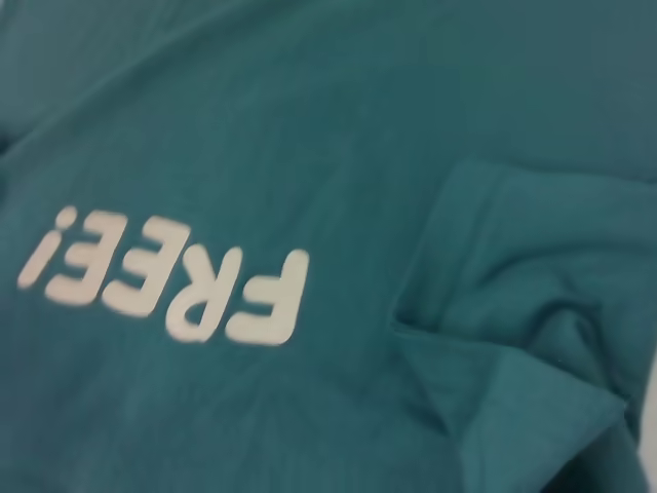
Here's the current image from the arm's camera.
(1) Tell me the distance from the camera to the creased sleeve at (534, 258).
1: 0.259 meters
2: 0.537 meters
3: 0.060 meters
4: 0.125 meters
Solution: 1: 0.259 meters
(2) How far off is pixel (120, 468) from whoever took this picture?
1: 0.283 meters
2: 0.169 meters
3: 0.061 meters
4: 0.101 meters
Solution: 1: 0.283 meters
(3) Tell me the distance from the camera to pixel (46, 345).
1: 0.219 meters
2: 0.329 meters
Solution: 2: 0.329 meters
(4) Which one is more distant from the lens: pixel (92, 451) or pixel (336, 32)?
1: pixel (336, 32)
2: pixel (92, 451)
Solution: 1: pixel (336, 32)
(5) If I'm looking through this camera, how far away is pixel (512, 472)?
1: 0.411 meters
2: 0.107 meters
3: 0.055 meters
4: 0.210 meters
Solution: 4: 0.210 meters
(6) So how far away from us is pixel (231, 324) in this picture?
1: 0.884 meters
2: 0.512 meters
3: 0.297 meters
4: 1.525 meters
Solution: 3: 0.297 meters
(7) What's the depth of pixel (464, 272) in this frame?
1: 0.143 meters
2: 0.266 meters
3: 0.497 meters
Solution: 2: 0.266 meters
